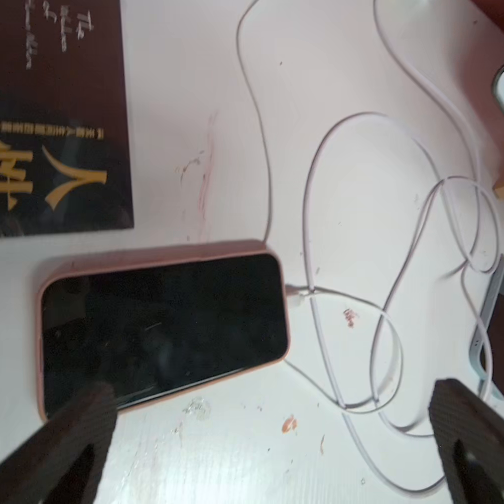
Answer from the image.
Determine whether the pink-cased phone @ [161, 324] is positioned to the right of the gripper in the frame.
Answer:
No.
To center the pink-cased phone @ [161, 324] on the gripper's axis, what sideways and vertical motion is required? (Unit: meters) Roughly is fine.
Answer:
It's 0.07 meters to the left and 0.06 meters down in the gripper's frame.
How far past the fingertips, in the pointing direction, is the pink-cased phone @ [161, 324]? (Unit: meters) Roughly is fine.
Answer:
The pink-cased phone @ [161, 324]: 0.09 meters.
